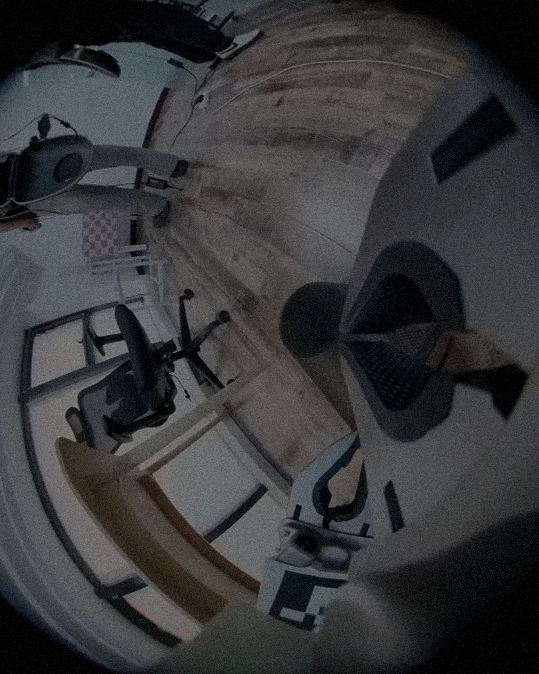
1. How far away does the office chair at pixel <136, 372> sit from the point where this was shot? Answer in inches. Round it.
18 in
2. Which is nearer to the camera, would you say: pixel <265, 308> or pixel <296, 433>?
Pixel <265, 308>
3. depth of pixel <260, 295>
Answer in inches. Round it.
23 in
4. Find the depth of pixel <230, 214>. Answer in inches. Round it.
22 in
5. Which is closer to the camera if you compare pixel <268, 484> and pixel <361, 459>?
Pixel <361, 459>
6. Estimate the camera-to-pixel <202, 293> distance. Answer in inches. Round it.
34 in
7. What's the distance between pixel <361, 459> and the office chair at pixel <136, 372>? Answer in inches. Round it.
36 in
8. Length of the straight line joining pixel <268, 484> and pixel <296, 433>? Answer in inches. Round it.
29 in
